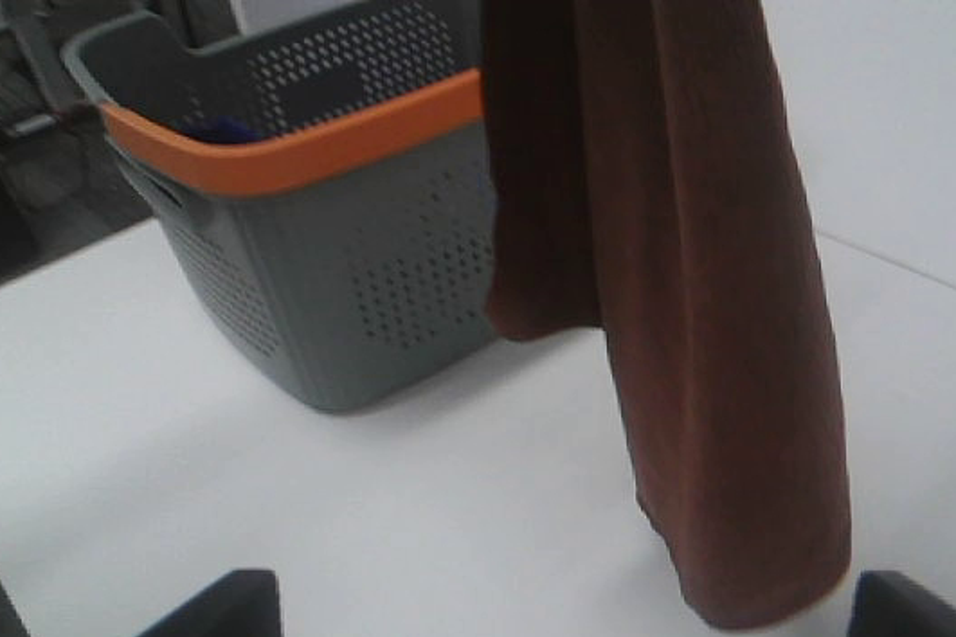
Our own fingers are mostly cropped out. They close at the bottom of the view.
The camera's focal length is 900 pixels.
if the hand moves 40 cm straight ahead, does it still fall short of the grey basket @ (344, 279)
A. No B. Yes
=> A. No
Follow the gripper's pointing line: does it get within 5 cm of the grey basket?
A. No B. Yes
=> A. No
